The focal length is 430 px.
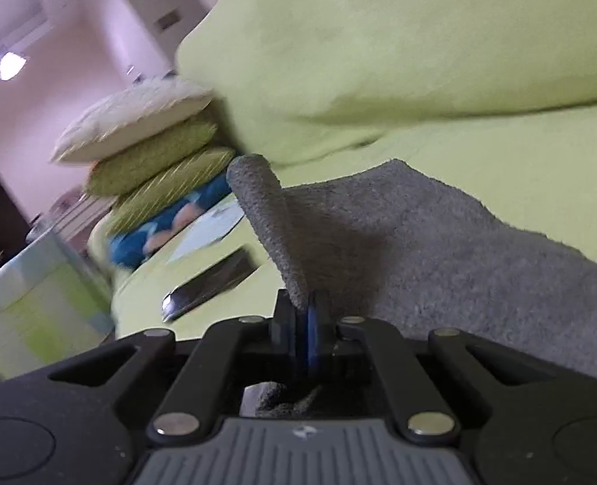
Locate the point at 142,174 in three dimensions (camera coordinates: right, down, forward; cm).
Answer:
(-39.1, -16.3, 103.2)

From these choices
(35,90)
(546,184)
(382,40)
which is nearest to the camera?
(546,184)

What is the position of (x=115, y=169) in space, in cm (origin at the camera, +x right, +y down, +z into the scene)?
(-45.9, -17.3, 101.0)

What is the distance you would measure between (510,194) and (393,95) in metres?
0.31

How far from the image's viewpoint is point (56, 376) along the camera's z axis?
68 mm

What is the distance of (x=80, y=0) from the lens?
2.87 m

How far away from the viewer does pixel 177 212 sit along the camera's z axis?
1.06 metres

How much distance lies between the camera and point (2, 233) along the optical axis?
11.832 ft

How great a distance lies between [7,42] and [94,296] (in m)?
3.21

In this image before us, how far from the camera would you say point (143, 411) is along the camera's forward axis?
69mm

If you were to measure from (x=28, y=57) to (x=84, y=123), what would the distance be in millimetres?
3046

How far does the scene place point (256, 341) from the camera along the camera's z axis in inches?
4.01

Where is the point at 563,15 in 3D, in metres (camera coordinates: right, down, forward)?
(0.229, -0.187, 0.284)

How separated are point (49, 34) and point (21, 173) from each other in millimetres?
1237

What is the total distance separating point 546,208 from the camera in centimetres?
27.7

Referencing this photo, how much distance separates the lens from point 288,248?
131mm

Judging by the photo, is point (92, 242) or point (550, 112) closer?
point (550, 112)

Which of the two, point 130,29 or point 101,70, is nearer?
point 130,29

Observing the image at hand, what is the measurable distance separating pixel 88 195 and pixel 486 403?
1.14m

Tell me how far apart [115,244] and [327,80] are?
706 mm

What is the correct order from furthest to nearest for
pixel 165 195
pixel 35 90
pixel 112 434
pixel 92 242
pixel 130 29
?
pixel 35 90
pixel 130 29
pixel 92 242
pixel 165 195
pixel 112 434

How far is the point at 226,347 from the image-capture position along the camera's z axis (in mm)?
87

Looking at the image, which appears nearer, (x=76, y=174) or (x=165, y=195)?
(x=165, y=195)
